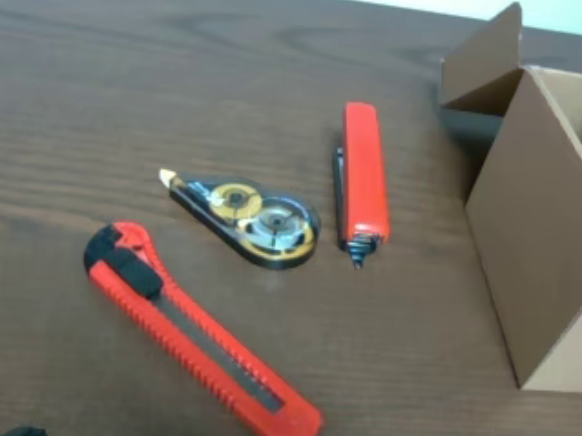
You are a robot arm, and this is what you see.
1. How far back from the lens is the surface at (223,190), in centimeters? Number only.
33.2
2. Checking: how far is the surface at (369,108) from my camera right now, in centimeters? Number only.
36.5
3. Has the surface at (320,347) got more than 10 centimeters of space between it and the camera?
Yep
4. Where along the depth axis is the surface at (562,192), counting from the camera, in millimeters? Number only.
260
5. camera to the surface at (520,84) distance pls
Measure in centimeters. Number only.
30.8
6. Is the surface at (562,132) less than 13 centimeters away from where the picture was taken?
Nope
